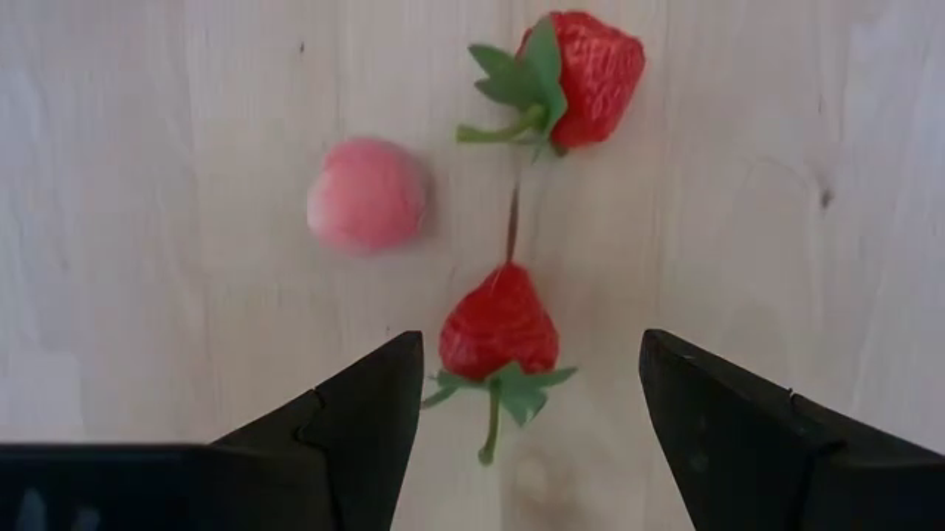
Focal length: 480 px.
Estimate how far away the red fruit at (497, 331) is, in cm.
11.8
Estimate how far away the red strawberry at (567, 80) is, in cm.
11.2
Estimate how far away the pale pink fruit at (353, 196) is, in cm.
11.5
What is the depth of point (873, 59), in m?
0.12
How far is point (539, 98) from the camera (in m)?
0.11
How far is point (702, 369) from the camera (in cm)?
8.1
